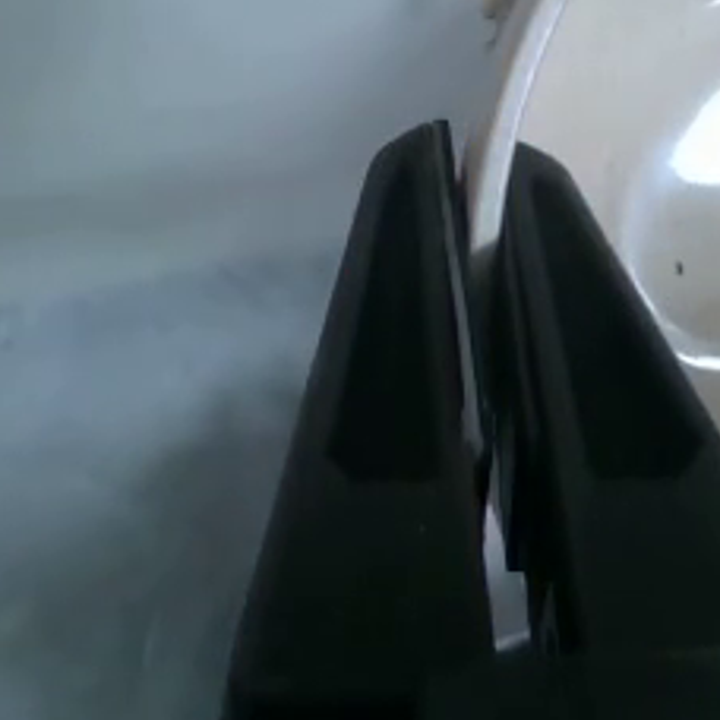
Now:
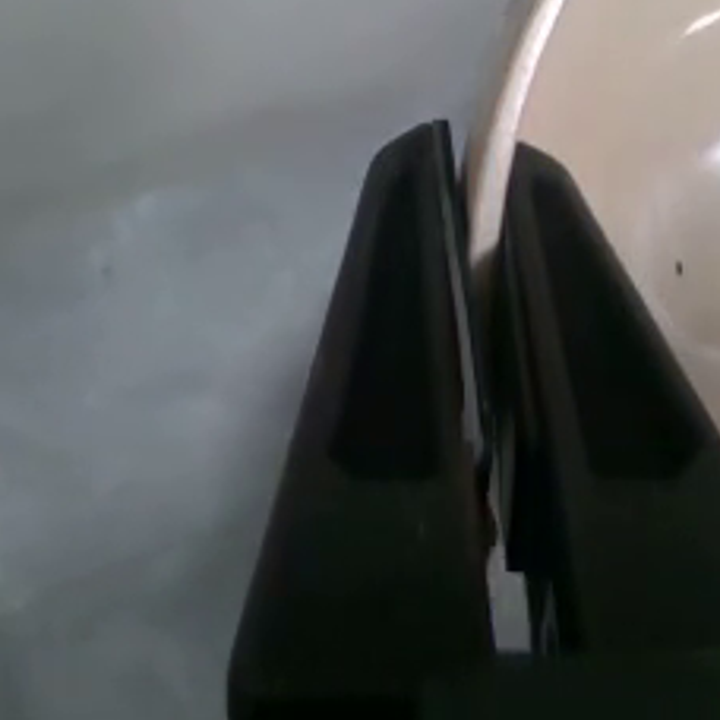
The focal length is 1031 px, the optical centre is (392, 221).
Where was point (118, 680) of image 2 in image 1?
out of view
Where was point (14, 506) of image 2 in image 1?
out of view
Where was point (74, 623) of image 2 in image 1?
out of view
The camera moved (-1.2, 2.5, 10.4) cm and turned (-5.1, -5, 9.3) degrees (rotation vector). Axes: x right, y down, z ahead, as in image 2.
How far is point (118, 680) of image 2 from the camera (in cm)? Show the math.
In image 1: out of view, so can't triangulate
Depth by eye ≈ 71.1 cm
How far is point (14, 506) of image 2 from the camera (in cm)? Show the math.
In image 1: out of view, so can't triangulate
Depth by eye ≈ 71.9 cm
